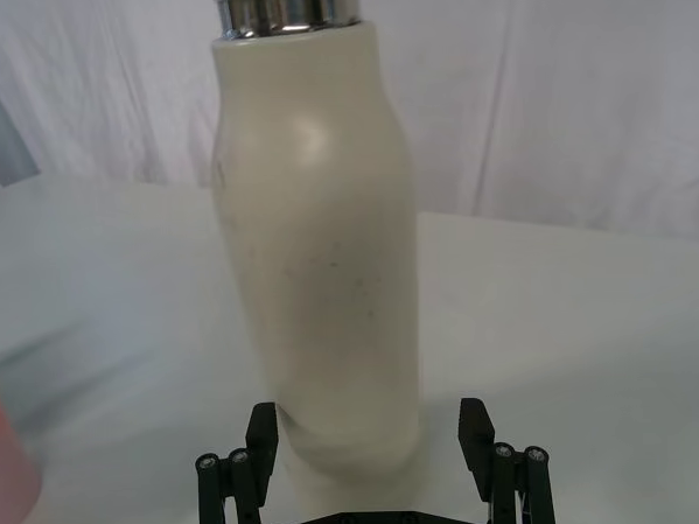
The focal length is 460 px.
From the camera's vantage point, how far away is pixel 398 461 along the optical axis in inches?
7.29

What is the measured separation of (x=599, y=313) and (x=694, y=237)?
21.2 centimetres

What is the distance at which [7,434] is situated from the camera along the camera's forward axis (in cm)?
21.5

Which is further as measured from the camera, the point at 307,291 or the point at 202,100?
the point at 202,100

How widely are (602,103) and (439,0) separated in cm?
18.1

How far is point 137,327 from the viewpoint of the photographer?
361mm

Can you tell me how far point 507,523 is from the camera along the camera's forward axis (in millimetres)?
127

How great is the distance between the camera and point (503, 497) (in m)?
0.135

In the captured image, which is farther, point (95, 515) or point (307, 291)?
point (95, 515)

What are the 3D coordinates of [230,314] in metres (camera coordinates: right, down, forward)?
(-0.094, 0.042, 0.364)

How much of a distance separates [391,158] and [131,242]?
1.477 ft

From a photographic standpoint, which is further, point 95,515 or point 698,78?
point 698,78

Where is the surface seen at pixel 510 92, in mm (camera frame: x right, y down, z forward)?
(158, -166, 451)

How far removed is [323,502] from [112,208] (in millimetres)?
541

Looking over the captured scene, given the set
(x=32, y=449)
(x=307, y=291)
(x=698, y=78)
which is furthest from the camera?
(x=698, y=78)

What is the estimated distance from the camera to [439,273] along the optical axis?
387 millimetres

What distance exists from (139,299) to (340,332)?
312mm

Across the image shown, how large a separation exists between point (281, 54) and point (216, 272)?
0.334 m

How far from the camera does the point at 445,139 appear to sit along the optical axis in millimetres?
500

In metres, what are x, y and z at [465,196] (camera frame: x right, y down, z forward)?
(0.131, -0.074, 0.522)

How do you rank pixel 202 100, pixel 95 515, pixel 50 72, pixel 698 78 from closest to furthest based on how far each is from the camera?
pixel 95 515, pixel 698 78, pixel 202 100, pixel 50 72

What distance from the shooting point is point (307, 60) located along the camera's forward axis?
0.379 ft

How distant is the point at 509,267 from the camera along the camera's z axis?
15.19 inches
